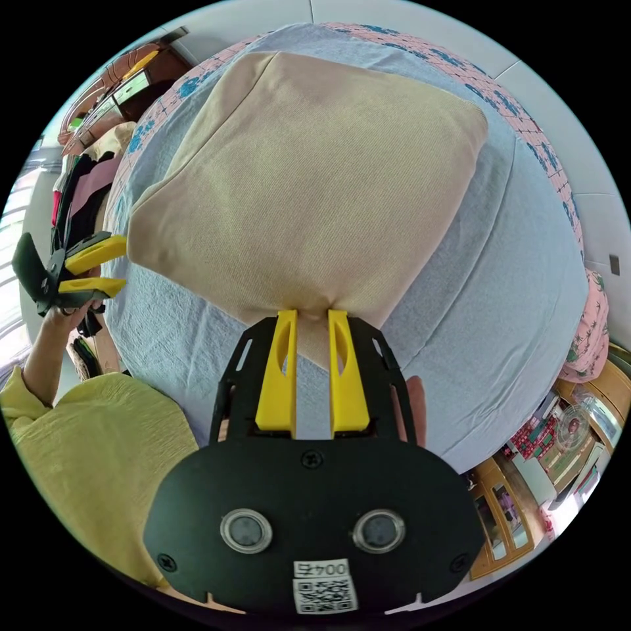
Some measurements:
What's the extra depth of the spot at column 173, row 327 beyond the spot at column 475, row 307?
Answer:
3 centimetres
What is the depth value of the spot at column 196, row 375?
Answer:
24 centimetres
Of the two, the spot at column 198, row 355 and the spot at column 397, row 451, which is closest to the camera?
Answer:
the spot at column 397, row 451
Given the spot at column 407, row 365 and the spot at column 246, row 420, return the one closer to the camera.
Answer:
the spot at column 246, row 420
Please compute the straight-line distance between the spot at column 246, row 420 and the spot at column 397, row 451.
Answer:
5 centimetres
